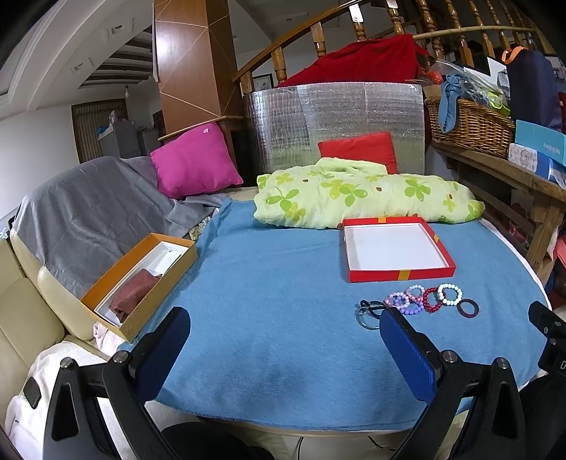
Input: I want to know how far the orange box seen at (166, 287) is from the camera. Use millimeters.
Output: About 514 mm from the camera.
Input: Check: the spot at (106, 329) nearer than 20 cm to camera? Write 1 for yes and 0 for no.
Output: 0
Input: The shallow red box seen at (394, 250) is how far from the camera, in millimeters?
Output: It's roughly 528 mm from the lens.
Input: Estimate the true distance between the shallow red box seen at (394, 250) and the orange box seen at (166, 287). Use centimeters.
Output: I'd say 60.5 cm.
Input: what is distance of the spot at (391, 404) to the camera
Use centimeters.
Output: I'd estimate 22.3 cm.
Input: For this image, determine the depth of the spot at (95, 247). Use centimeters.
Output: Maybe 50.7 cm.
